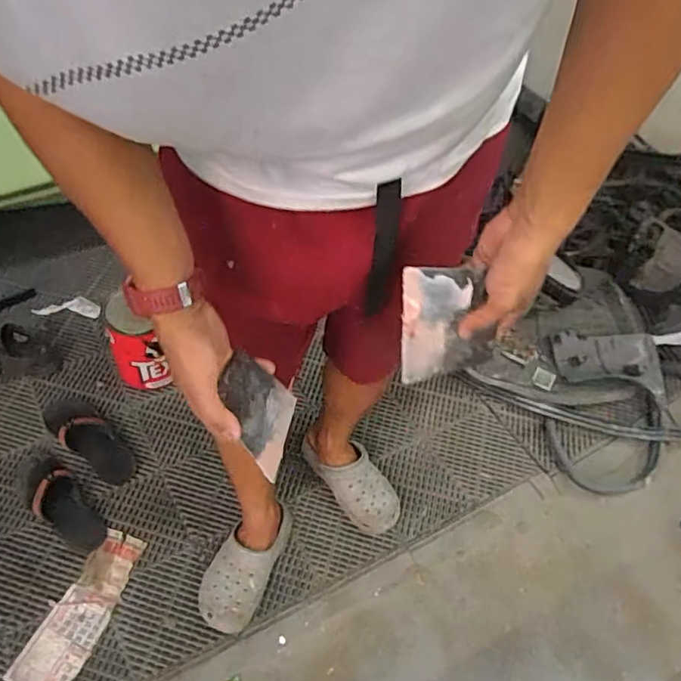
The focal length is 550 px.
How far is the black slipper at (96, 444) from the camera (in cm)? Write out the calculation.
Edges: (52, 407), (134, 478)
Real span across the view ≈ 24.7 cm
Span in pixels = √((134 - 52)² + (478 - 407)²) = 108 px
Distance = focal length × real span / span in pixels = 550 × 24.7 / 108 = 125.8 cm
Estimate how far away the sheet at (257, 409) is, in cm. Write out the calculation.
Edges: (236, 351), (273, 483)
Real span across the view ≈ 14.4 cm
Span in pixels = √((273 - 236)² + (483 - 351)²) = 137 px
Distance = focal length × real span / span in pixels = 550 × 14.4 / 137 = 57.8 cm
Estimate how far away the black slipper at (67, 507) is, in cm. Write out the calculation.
Edges: (34, 465), (93, 551)
Real span across the view ≈ 22.2 cm
Span in pixels = √((93 - 34)² + (551 - 465)²) = 104 px
Distance = focal length × real span / span in pixels = 550 × 22.2 / 104 = 117.4 cm
